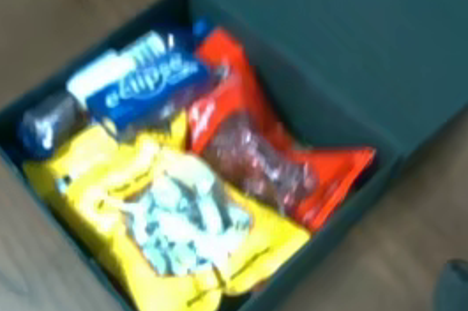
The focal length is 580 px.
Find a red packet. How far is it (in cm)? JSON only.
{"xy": [301, 179], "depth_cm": 34.9}
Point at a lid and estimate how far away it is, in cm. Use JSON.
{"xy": [401, 30], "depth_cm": 45.8}
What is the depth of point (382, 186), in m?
0.373
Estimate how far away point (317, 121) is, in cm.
38.5
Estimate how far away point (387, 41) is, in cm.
43.6
